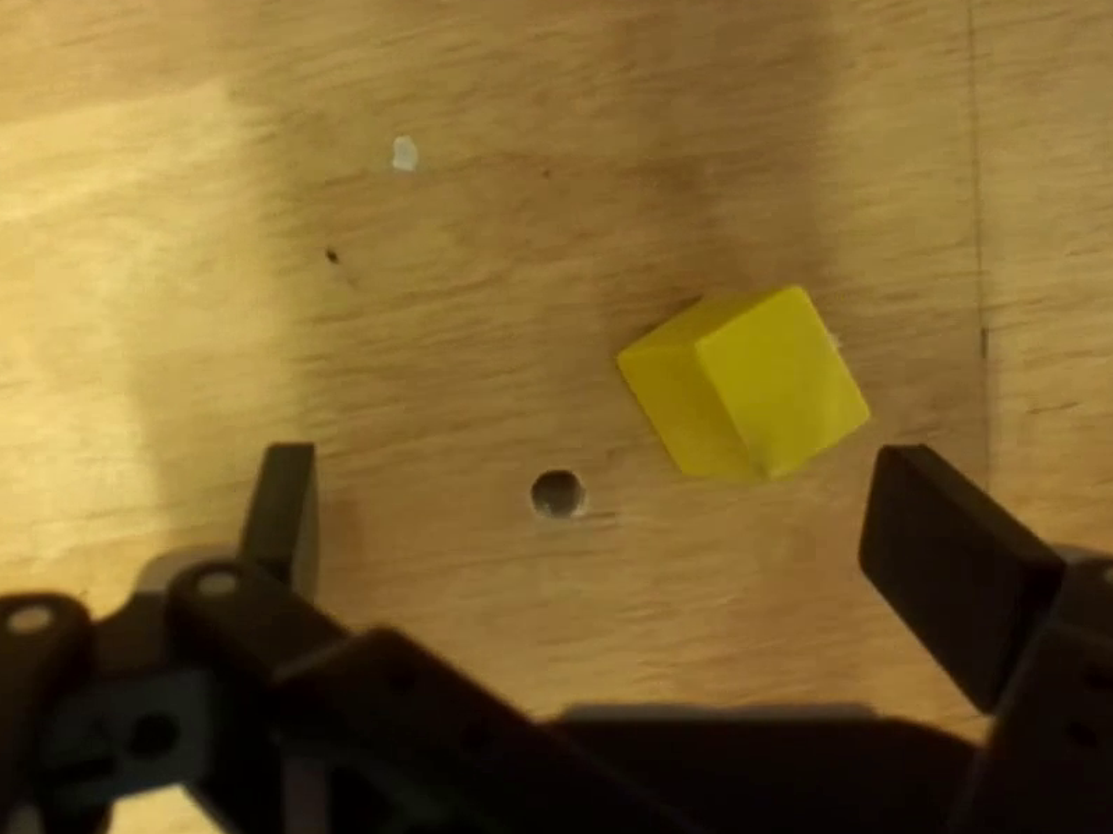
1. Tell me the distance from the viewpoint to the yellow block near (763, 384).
~0.166 m.
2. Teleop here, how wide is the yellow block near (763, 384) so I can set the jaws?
~0.035 m.
